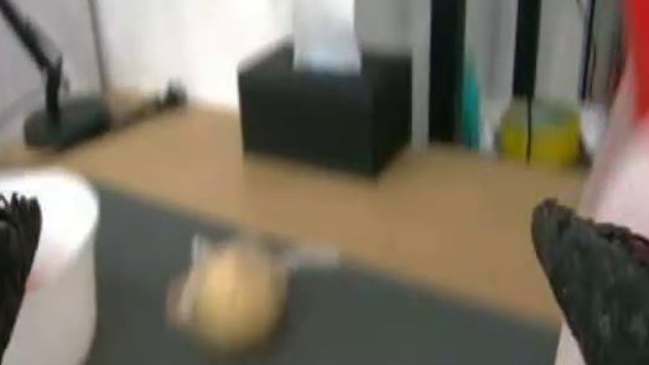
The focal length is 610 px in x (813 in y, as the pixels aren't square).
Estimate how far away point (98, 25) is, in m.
1.177
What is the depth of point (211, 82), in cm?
104.6
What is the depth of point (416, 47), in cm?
102.9
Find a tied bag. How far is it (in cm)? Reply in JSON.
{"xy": [229, 301], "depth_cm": 52.3}
